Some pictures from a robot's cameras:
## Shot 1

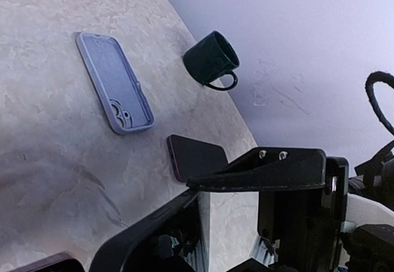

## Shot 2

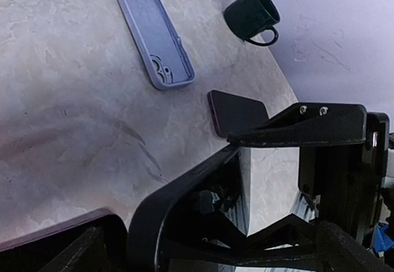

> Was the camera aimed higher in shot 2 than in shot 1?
no
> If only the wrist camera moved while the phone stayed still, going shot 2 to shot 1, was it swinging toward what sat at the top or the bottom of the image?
the top
